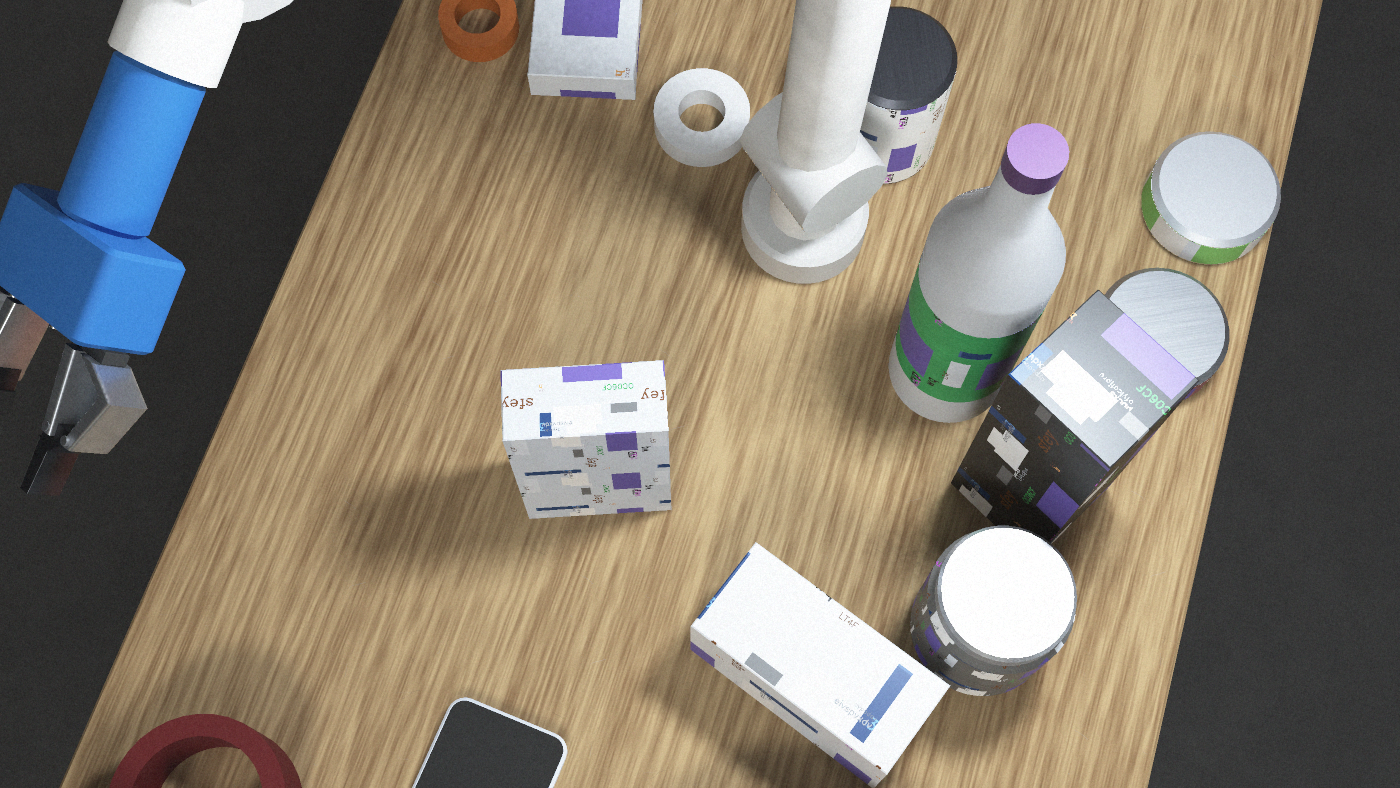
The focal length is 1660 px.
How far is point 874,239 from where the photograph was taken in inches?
43.91

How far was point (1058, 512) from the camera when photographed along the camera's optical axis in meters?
0.949

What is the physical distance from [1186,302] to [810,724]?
14.44 inches

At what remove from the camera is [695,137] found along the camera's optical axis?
1118 millimetres

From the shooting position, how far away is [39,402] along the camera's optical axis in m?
1.802

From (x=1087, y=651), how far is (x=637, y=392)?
0.337 meters

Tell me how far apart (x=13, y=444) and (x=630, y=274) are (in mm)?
979

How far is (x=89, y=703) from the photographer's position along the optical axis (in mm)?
1695

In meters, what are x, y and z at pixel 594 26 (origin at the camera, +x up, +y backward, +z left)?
(0.251, -1.136, 0.072)

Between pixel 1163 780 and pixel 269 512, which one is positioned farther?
pixel 1163 780

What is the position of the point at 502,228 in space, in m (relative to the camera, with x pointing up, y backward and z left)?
(0.111, -1.116, 0.133)

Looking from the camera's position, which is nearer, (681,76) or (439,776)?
(439,776)

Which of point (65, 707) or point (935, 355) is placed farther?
point (65, 707)

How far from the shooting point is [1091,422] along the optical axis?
859mm

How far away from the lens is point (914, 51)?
1.037m

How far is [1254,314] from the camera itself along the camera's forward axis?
1.845 meters

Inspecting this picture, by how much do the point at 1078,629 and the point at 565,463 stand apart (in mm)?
339
